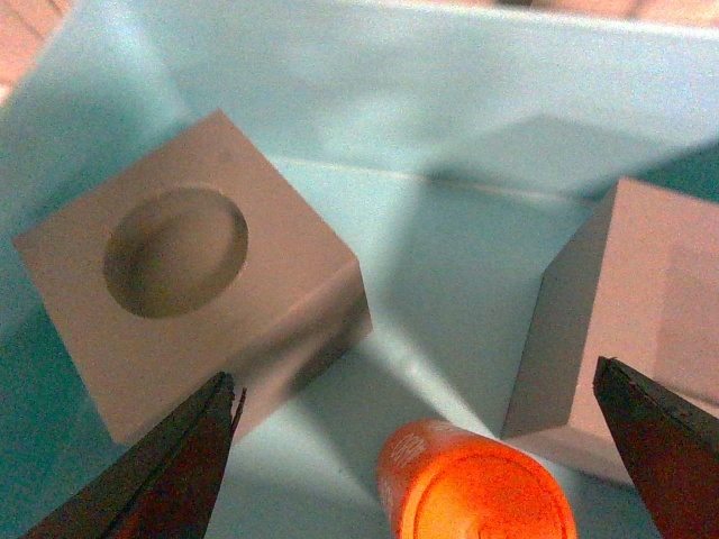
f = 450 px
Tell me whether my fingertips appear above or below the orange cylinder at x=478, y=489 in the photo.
above
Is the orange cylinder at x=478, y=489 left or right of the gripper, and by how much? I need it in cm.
right by 2.2 centimeters
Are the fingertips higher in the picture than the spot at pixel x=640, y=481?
yes
